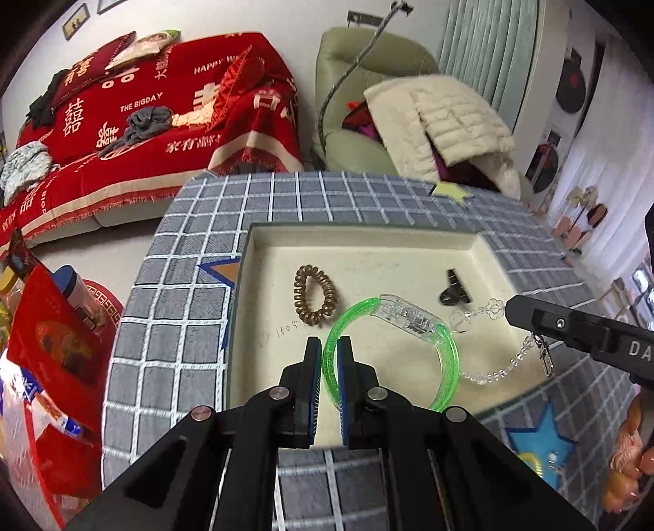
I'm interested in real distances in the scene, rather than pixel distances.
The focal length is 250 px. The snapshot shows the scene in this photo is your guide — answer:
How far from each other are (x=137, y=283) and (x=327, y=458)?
25.3 cm

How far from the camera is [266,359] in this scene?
19.2 cm

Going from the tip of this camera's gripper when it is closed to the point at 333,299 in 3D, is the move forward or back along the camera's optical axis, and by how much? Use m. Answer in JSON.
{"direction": "forward", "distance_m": 0.095}

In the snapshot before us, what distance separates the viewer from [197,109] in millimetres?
982

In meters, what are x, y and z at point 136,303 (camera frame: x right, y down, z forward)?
(-0.200, 0.025, 0.203)

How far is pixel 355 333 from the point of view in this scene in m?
0.216

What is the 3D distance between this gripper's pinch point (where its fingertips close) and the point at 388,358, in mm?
94

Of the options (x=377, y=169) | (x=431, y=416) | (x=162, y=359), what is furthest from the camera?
(x=377, y=169)

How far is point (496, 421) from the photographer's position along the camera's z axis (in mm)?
166

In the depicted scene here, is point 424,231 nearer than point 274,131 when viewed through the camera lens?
Yes

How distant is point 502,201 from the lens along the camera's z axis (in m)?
0.473

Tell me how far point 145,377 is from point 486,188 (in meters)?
0.946

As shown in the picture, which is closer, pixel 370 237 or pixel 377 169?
pixel 370 237

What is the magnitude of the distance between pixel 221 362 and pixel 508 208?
60.4 cm

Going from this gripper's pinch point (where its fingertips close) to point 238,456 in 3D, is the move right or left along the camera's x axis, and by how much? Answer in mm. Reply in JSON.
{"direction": "left", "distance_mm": 23}

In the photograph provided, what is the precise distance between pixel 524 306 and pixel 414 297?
136mm

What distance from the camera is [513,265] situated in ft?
1.035

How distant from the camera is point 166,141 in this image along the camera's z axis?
756 mm

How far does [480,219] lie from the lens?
0.388 meters

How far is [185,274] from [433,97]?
0.800m

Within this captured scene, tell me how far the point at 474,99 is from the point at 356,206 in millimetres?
719

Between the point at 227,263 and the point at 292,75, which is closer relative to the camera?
the point at 227,263

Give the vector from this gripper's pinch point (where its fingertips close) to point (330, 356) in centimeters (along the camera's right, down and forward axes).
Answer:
(0.1, 0.5, -0.5)

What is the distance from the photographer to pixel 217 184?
0.367m

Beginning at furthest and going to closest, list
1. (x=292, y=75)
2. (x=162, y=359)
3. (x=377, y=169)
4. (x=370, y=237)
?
(x=292, y=75)
(x=377, y=169)
(x=370, y=237)
(x=162, y=359)

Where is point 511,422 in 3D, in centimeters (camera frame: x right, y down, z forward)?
(17.3, 13.6, 16.4)

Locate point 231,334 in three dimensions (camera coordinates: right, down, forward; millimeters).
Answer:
(-71, 40, 169)
